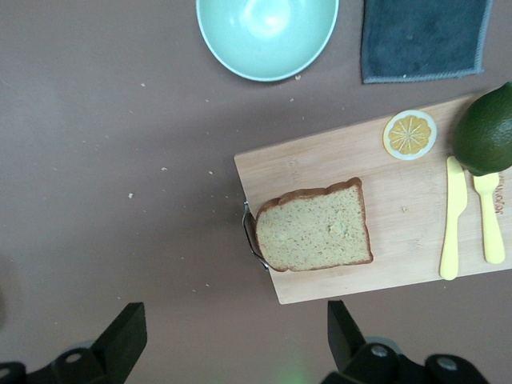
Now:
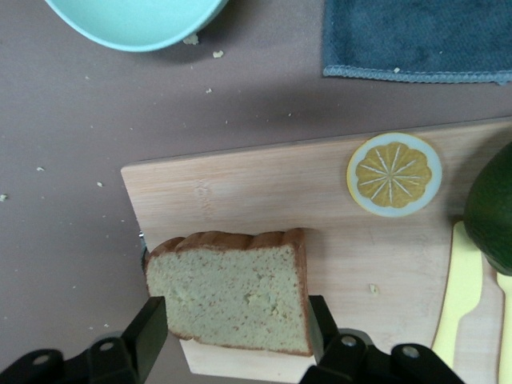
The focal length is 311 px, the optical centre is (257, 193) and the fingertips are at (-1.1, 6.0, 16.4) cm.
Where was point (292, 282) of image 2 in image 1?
[357, 211]
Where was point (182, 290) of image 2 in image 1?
[282, 232]
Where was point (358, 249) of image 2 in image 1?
[392, 184]
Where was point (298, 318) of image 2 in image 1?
[361, 236]
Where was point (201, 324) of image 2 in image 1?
[295, 256]
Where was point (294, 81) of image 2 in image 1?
[345, 88]
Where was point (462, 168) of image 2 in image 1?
[446, 125]
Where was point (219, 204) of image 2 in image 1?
[303, 170]
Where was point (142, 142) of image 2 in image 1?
[245, 138]
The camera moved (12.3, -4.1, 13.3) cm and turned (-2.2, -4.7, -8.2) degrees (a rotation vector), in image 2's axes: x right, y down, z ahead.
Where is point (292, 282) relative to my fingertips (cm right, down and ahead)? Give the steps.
Match in image 1: (357, 211)
Lens distortion: small
With the camera's turn undone = (357, 211) rotated by (2.2, 4.7, 8.2) degrees = (383, 216)
Parallax in x = 383 - 292 = 91 px
Pixels from centre = 383 - 257 = 126 px
Depth = (focal length · move right - pixels from centre · move ahead) / parallax = (311 · 12.3 - 126 · 13.3) / 91 = (3825.3 - 1675.8) / 91 = 2149.5 / 91 = 23.6 cm
Right of the camera = (x - centre x) · depth / focal length = (292 - 257) · 23.6 / 311 = 2.7 cm
Down from the camera = (y - centre y) · depth / focal length = (282 - 193) · 23.6 / 311 = 6.8 cm
Offset = (right, down, depth) - fingertips = (2.7, 6.8, 23.6) - (-1.1, 6.0, 16.4) = (3.8, 0.8, 7.2) cm
If I closed now, would that point be between the fingertips? no
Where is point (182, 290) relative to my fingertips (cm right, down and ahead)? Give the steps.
Match in image 1: (282, 232)
Lens distortion: small
With the camera's turn undone = (282, 232) rotated by (2.2, 4.7, 8.2) degrees = (303, 225)
Parallax in x = 303 - 182 = 121 px
Pixels from centre = 303 - 257 = 46 px
Depth = (focal length · move right - pixels from centre · move ahead) / parallax = (311 · 12.3 - 46 · 13.3) / 121 = (3825.3 - 611.8) / 121 = 3213.5 / 121 = 26.6 cm
Right of the camera = (x - centre x) · depth / focal length = (182 - 257) · 26.6 / 311 = -6.4 cm
Down from the camera = (y - centre y) · depth / focal length = (290 - 193) · 26.6 / 311 = 8.3 cm
Offset = (right, down, depth) - fingertips = (-6.4, 8.3, 26.6) - (-1.1, 6.0, 16.4) = (-5.3, 2.3, 10.2) cm
If I closed now, would that point be between the fingertips? no
